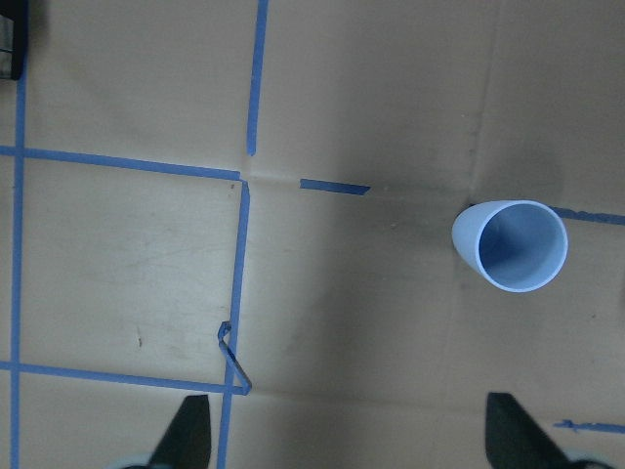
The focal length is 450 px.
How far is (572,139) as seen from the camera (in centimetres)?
46.9

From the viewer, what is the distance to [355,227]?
482mm

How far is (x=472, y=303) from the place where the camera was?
49.4 cm

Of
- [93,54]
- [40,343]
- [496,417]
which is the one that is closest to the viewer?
[496,417]

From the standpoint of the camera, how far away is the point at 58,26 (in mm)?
452

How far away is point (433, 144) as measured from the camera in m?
0.47

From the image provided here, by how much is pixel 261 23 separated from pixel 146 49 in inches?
4.66

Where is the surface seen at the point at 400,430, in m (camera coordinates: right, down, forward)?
(0.096, 0.224, 0.515)

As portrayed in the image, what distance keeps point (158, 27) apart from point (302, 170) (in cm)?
20.2

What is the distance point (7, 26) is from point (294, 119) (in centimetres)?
29.8

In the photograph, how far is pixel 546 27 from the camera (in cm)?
45.3

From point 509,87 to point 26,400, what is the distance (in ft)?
2.06

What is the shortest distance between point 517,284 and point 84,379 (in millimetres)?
466

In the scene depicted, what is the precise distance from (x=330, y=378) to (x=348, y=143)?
26.0 cm

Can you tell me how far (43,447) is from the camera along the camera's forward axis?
0.52m

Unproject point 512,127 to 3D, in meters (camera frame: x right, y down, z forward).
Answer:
(0.202, -0.110, 0.467)

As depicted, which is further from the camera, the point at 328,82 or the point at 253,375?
the point at 253,375

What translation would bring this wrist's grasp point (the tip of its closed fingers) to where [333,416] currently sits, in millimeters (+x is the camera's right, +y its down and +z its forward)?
(7, 149, 352)

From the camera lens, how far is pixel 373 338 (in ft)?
1.64

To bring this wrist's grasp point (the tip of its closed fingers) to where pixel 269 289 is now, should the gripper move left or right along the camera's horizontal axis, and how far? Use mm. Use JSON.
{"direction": "left", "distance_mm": 64}

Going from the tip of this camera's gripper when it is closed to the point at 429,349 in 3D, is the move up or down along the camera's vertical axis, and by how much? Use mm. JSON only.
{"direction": "down", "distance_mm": 70}

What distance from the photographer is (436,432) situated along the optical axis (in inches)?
20.30

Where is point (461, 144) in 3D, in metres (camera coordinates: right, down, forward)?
(0.150, -0.093, 0.469)

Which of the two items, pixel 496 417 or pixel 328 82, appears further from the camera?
pixel 328 82

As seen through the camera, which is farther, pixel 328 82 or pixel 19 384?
pixel 19 384

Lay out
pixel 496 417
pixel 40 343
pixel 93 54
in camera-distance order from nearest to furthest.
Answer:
1. pixel 496 417
2. pixel 93 54
3. pixel 40 343

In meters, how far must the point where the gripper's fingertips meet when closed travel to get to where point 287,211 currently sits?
0.33
